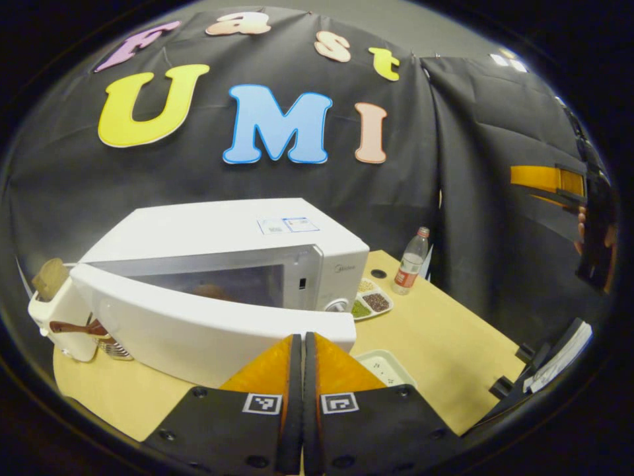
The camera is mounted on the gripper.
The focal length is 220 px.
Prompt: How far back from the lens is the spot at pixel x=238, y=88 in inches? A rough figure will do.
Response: 17 inches.

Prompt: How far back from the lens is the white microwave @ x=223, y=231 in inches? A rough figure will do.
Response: 12 inches.

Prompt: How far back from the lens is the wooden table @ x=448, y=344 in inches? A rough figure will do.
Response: 16 inches.

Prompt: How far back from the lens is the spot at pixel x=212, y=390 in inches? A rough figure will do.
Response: 2 inches.

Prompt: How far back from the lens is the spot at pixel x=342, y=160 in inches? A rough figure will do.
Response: 28 inches.

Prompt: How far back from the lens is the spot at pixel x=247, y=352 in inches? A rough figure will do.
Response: 6 inches.

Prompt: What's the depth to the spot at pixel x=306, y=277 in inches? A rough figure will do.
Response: Roughly 12 inches from the viewpoint.

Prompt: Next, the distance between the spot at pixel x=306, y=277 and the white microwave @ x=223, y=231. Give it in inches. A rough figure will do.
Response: That's roughly 6 inches.

